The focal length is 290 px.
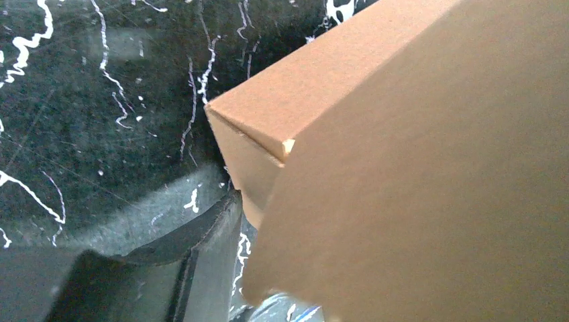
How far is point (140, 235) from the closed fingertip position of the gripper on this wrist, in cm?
7.6

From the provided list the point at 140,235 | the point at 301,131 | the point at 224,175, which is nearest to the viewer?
the point at 301,131

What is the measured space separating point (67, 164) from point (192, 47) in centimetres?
7.3

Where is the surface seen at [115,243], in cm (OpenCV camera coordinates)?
(-8.4, 4.1, 14.8)

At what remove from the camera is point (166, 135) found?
0.465 ft

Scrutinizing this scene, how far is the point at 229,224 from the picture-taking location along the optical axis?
0.109 meters

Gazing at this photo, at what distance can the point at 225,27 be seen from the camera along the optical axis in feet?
0.451

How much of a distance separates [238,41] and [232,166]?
63mm

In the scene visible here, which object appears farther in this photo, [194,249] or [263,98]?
[263,98]

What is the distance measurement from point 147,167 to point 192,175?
0.026 metres

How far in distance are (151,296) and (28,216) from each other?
103 mm

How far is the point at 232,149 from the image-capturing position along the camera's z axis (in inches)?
5.41

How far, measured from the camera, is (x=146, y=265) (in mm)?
42

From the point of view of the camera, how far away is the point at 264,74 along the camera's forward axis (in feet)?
0.470

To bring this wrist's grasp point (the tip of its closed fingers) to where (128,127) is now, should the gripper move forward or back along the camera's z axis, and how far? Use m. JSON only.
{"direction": "back", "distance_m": 0.022}

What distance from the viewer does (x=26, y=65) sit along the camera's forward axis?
0.097m

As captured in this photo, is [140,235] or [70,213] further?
[140,235]

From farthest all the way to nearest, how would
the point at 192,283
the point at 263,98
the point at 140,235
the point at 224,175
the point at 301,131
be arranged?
the point at 224,175, the point at 140,235, the point at 263,98, the point at 301,131, the point at 192,283

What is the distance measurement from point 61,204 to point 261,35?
4.85 inches

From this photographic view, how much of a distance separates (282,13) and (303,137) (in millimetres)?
89

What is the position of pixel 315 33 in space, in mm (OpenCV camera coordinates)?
(22, -80, 178)

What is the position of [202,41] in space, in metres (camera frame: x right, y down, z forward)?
(-0.035, -0.056, 0.133)

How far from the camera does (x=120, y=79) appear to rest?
0.386 ft

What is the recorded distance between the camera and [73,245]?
0.134 meters

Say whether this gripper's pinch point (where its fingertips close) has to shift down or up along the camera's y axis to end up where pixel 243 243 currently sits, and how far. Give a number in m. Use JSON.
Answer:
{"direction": "down", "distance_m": 0.042}

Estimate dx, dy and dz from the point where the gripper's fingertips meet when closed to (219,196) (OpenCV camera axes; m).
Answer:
(-0.035, 0.003, 0.033)
